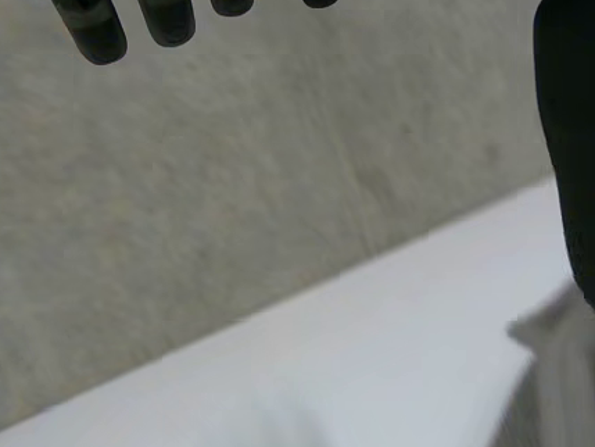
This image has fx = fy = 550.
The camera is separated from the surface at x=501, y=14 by 720 millimetres.
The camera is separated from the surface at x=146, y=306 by 696 millimetres.
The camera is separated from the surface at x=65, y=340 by 682 millimetres.
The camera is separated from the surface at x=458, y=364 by 484 millimetres.
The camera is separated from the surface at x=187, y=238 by 689 millimetres.
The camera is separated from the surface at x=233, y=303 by 721 millimetres.
